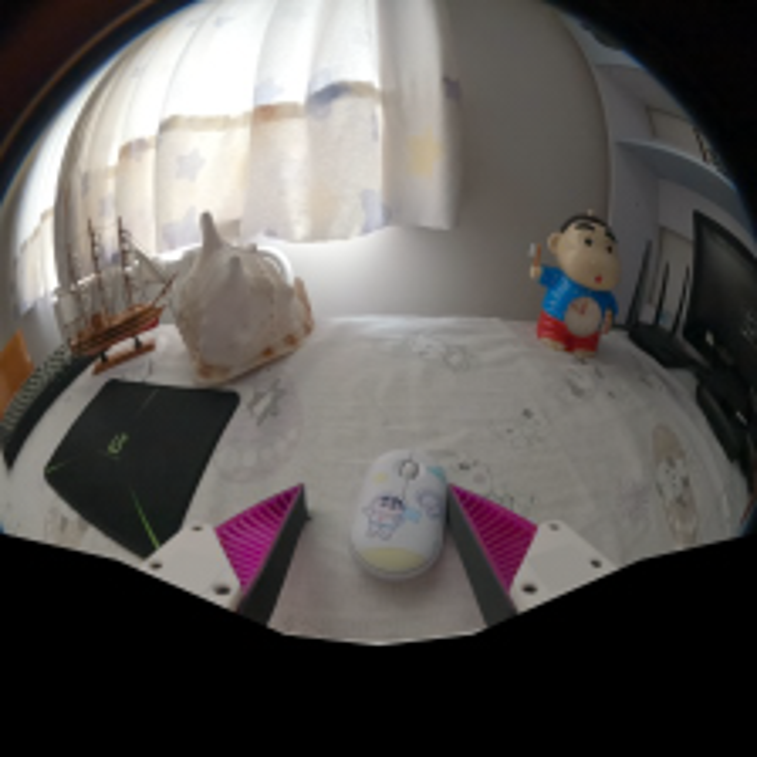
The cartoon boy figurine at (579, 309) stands 205 millimetres high.
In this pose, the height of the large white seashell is 137 millimetres.
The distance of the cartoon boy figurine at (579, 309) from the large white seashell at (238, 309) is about 456 millimetres.
